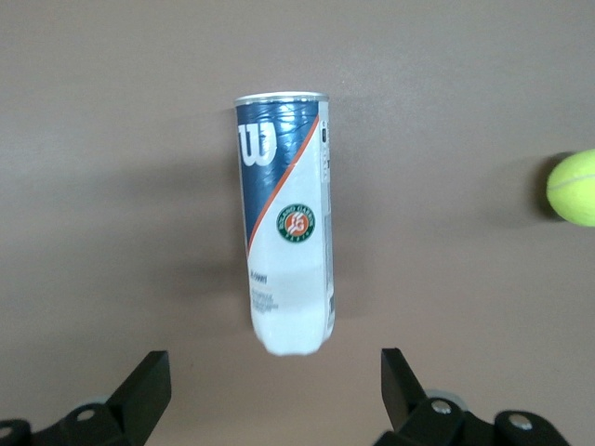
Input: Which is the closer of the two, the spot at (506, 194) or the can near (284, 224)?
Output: can near (284, 224)
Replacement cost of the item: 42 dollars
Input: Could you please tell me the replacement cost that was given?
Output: 42 dollars
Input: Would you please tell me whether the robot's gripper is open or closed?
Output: Open
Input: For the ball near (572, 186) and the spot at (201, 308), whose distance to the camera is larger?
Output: spot at (201, 308)
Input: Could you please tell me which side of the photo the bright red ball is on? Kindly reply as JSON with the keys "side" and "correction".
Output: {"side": "right", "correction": "The ball is yellow-green, not bright red."}
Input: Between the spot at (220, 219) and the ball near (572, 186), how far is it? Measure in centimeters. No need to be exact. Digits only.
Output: 31
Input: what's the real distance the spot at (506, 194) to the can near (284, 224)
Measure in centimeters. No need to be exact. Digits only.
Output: 22
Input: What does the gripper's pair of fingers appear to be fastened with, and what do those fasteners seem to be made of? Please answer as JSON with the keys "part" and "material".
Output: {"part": "screws or bolts", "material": "metal"}
